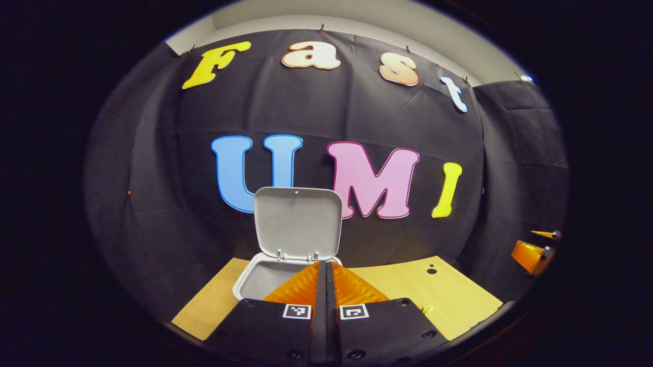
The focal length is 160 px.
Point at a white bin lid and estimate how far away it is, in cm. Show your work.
Pixel: (298, 212)
Endpoints: (255, 221), (341, 225)
Apparent size = √((341 − 255)² + (225 − 221)²) = 86 px
Real size ≈ 19.4 cm
Depth = focal length × real size ÷ apparent size = 160 × 19.4 ÷ 86 = 36.1 cm
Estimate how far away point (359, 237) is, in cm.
63.6
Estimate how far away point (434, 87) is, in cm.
50.1
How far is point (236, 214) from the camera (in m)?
0.55
